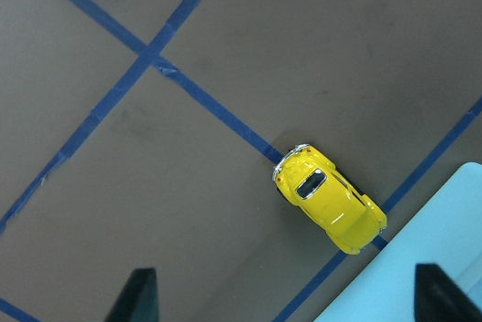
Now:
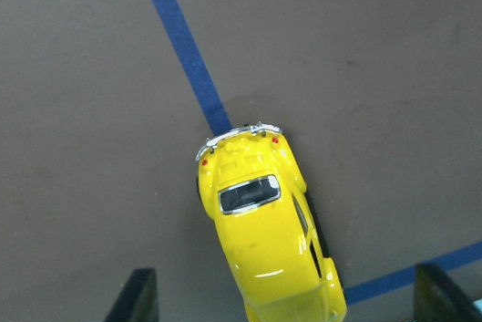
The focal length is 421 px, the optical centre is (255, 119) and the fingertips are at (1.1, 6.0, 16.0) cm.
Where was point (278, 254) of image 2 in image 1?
[339, 205]
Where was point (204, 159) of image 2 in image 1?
[277, 177]
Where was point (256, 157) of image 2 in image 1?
[304, 164]
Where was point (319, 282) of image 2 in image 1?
[365, 208]
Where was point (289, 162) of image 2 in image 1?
[321, 158]
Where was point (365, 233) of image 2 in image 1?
[376, 172]
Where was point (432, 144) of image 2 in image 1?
[386, 110]
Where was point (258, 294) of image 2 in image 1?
[338, 229]
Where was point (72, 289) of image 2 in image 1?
[235, 283]
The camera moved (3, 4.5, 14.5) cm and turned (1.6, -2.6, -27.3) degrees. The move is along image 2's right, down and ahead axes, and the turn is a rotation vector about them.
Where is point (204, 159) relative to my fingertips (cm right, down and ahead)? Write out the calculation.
Match in image 1: (277, 177)
Lens distortion: small
Without the rotation = (277, 177) rotated by (-1.6, 2.6, 27.3) degrees = (264, 197)
Shift in x = 264 - 204 = 60 px
Pixels from centre = 264 - 255 = 9 px
Depth = (focal length * move right - pixels from centre * move ahead) / shift = (421 * 3 - 9 * 14.5) / 60 = (1263 - 130.5) / 60 = 1132.5 / 60 = 18.9 cm
Right of the camera = (x - centre x) * depth / focal length = (204 - 255) * 18.9 / 421 = -2.3 cm
Down from the camera = (y - centre y) * depth / focal length = (159 - 119) * 18.9 / 421 = 1.8 cm
From the fingertips = (right, down, depth) - fingertips = (-2.3, 1.8, 18.9) - (1.1, 6.0, 16.0) = (-3.4, -4.2, 2.9) cm
Between the fingers? no
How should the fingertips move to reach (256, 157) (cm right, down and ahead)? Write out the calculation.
Match in image 1: (304, 164)
Lens distortion: small
Without the rotation = (304, 164) rotated by (-1.6, 2.6, 27.3) degrees = (294, 198)
Shift in y = 198 - 157 = 41 px
Pixels from centre = 198 - 119 = 79 px
Depth = (focal length * move down - pixels from centre * move ahead) / shift = (421 * 4.5 - 79 * 14.5) / 41 = (1894.5 - 1145.5) / 41 = 749 / 41 = 18.3 cm
Right of the camera = (x - centre x) * depth / focal length = (256 - 255) * 18.3 / 421 = 0.0 cm
Down from the camera = (y - centre y) * depth / focal length = (157 - 119) * 18.3 / 421 = 1.7 cm
From the fingertips = (right, down, depth) - fingertips = (0.0, 1.7, 18.3) - (1.1, 6.0, 16.0) = (-1.1, -4.3, 2.3) cm
Between the fingers? no
